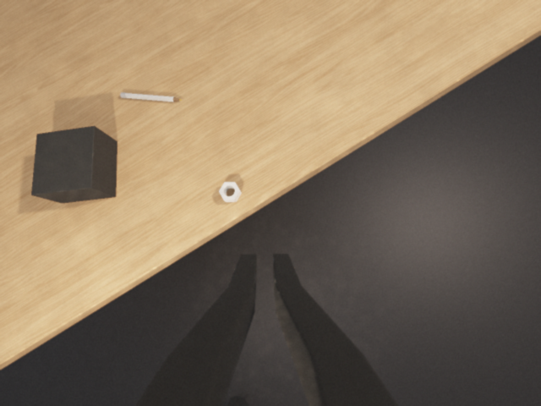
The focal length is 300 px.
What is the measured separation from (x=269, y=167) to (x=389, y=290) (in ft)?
2.888

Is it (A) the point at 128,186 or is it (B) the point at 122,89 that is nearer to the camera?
(A) the point at 128,186

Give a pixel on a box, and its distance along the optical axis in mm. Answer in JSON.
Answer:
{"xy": [74, 165], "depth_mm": 405}

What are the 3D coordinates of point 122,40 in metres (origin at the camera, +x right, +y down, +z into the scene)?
(-0.254, -0.279, 0.510)

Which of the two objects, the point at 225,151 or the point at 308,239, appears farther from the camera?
the point at 308,239

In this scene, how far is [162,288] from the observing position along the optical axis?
1187 millimetres

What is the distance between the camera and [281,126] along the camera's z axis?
17.53 inches

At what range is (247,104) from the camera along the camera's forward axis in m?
0.459

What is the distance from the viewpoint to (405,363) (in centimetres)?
104.2

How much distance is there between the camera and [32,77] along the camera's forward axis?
513 millimetres

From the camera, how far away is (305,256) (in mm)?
1155

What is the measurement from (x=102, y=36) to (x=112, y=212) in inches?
12.42

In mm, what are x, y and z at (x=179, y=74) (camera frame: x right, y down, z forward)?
(-148, -208, 483)

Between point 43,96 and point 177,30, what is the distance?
0.826 ft

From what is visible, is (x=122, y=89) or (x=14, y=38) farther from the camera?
(x=14, y=38)

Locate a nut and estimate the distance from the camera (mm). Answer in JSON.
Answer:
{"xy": [226, 188], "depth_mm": 424}

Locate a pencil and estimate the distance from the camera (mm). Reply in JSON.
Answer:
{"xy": [149, 97], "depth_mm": 472}

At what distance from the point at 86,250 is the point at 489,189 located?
131.4 centimetres

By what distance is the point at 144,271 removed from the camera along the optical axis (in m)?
0.420

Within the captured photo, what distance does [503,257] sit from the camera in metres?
1.081
